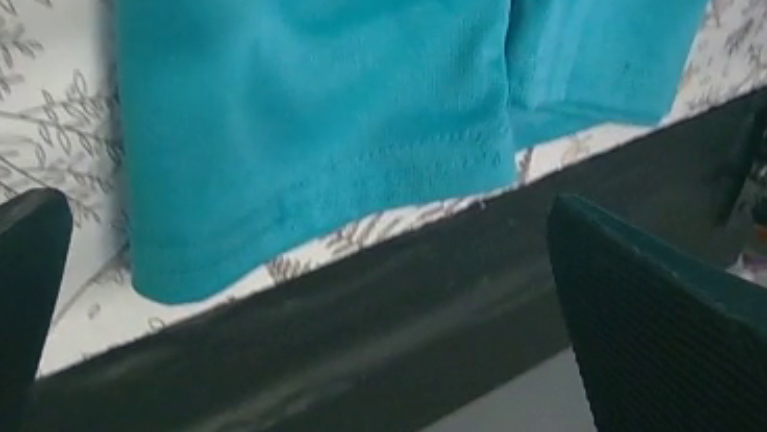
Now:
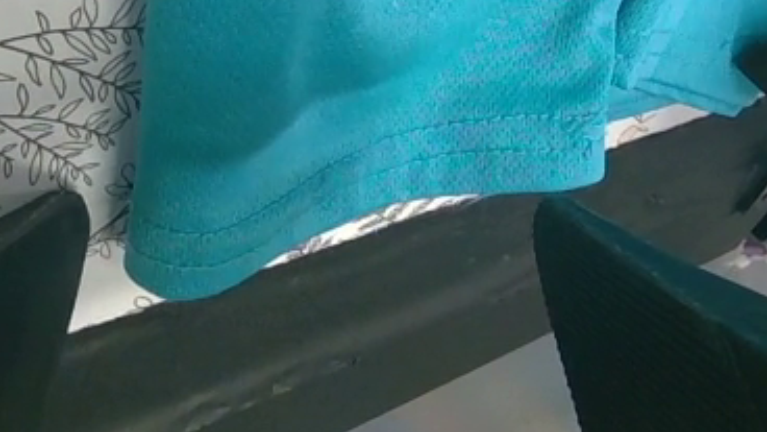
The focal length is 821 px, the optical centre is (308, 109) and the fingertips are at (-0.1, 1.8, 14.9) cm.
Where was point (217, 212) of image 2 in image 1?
[195, 229]
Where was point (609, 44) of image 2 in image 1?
[501, 73]
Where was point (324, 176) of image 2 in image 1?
[280, 198]
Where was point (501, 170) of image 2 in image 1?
[428, 183]
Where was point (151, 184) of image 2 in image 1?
[140, 211]
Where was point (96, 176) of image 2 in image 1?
[103, 214]
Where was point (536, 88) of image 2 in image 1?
[445, 114]
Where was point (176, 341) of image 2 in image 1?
[191, 362]
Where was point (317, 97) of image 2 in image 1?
[261, 135]
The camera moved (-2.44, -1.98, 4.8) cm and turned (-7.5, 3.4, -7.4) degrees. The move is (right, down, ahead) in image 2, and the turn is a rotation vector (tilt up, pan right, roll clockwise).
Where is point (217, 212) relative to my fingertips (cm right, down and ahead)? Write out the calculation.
Match in image 1: (195, 229)
Lens distortion: small
Corrected for the turn = (195, 229) rotated by (7.5, -3.4, 7.4) degrees = (139, 103)
Shift in y = 103 − 212 = -109 px
Pixels from centre = 103 − 109 = -6 px
Depth = (focal length × move down − pixels from centre × move ahead) / shift = (821 × (-1.98) − (-6) × 4.8) / (-109) = (-1625.58 − (-28.8)) / (-109) = -1596.78 / (-109) = 14.6 cm
Right of the camera = (x − centre x) × depth / focal length = (217 − 308) × 14.6 / 821 = -1.6 cm
Down from the camera = (y − centre y) × depth / focal length = (212 − 109) × 14.6 / 821 = 1.8 cm
From the fingertips = (right, down, depth) − fingertips = (-1.6, 1.8, 14.6) − (-0.1, 1.8, 14.9) = (-1.5, 0.0, -0.3) cm
Is that point where the fingertips would close? yes
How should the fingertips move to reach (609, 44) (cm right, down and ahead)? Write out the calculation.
Match in image 1: (501, 73)
Lens distortion: small
Corrected for the turn = (501, 73) rotated by (7.5, -3.4, 7.4) degrees = (462, -12)
Shift in x = 462 − 609 = -147 px
Pixels from centre = 462 − 308 = 154 px
Depth = (focal length × move right − pixels from centre × move ahead) / shift = (821 × (-2.44) − 154 × 4.8) / (-147) = (-2003.24 − 739.2) / (-147) = -2742.44 / (-147) = 18.7 cm
Right of the camera = (x − centre x) × depth / focal length = (609 − 308) × 18.7 / 821 = 6.9 cm
Down from the camera = (y − centre y) × depth / focal length = (44 − 109) × 18.7 / 821 = -1.5 cm
From the fingertips = (right, down, depth) − fingertips = (6.9, -1.5, 18.7) − (-0.1, 1.8, 14.9) = (7.0, -3.3, 3.8) cm
Is that point where the fingertips would close? no
